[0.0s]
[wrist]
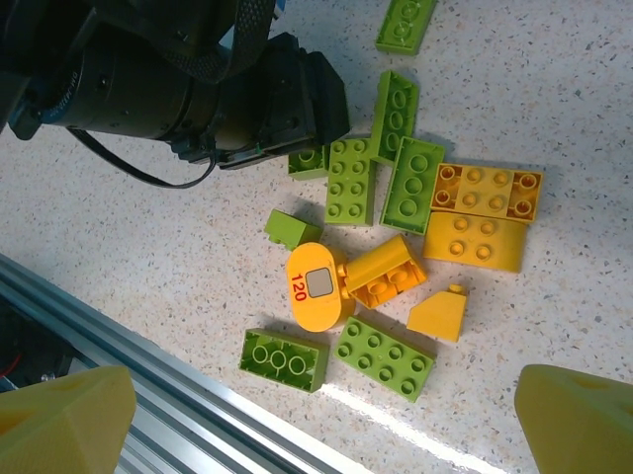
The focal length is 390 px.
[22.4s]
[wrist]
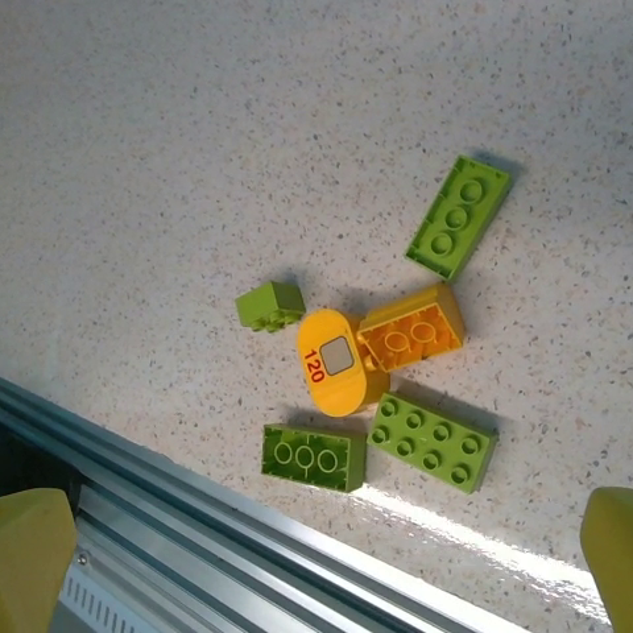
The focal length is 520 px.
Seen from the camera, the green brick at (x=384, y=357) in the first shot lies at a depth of 26.0 centimetres.
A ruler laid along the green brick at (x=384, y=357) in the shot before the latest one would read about 6.3 centimetres.
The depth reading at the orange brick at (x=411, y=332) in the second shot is 27.7 centimetres.
